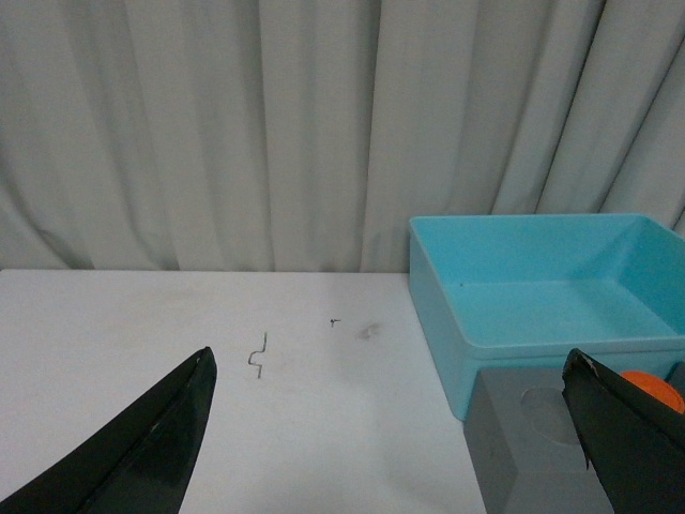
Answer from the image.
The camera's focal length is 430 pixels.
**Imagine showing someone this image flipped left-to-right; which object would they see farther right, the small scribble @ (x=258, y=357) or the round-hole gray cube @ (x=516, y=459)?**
The small scribble

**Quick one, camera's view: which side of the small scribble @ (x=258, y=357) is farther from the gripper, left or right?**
Left

